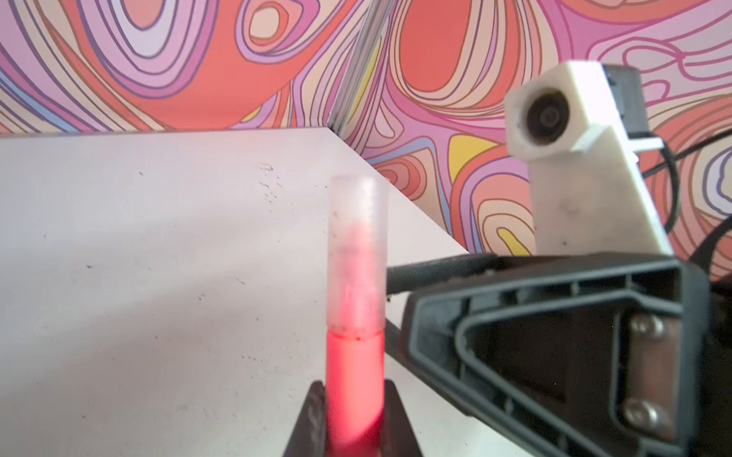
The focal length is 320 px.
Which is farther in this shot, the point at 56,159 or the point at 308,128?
the point at 308,128

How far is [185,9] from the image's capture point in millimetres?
449

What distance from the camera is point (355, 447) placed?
0.227ft

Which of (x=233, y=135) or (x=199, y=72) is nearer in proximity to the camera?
(x=199, y=72)

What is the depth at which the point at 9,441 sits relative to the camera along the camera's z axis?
0.197 m

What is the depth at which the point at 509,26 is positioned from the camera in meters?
0.577

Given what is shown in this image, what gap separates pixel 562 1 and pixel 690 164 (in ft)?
0.991

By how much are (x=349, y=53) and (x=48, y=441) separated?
0.770 m

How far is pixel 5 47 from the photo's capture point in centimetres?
34.1

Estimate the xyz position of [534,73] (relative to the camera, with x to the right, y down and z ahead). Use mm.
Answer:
(293, -256, 570)

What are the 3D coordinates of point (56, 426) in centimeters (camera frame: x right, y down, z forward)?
(-21.8, 13.0, 21.2)

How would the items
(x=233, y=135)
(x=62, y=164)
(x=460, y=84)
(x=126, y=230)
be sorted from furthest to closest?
(x=460, y=84) → (x=233, y=135) → (x=62, y=164) → (x=126, y=230)

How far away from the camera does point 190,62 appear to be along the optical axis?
498mm

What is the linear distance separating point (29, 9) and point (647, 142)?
1.904 feet

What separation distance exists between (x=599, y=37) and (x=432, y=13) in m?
0.298

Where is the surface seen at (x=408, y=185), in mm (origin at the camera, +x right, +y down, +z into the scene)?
(99, -98, 768)

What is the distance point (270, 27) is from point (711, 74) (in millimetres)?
667

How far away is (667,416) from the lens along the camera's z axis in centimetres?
9.0

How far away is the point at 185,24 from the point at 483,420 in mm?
590

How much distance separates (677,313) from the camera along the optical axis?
94mm

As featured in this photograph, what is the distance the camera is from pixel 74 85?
40.6 cm

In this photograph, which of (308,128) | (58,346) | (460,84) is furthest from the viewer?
(308,128)

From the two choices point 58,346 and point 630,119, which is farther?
point 58,346
